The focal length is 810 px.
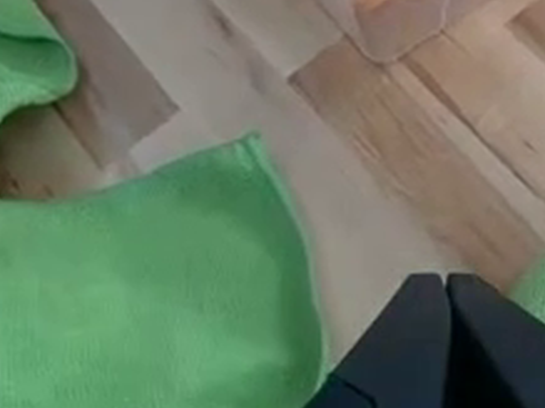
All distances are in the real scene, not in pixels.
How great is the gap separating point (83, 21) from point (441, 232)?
0.655ft

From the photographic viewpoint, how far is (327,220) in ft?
1.098

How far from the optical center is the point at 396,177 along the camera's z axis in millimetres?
336

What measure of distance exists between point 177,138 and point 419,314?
0.924ft

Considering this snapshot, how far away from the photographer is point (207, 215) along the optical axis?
340 mm

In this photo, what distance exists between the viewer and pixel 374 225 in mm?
330

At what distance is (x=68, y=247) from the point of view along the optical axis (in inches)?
13.21

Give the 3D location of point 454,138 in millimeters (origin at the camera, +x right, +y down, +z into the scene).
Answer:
(78, -28, 337)

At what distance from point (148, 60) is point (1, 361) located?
0.153m

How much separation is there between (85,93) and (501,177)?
0.190 m

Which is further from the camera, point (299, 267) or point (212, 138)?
point (212, 138)

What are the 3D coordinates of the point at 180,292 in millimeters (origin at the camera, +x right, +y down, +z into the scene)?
(-35, 35, 329)

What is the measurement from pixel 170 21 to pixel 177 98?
0.137ft

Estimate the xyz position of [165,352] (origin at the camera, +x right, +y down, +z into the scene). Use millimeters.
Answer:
(-39, 55, 314)

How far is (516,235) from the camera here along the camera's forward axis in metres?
0.317

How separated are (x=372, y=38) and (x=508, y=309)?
263mm

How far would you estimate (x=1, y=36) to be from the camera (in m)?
0.365

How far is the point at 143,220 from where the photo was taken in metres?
0.345

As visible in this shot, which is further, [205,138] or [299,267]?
[205,138]

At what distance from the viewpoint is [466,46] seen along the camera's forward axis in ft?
1.155
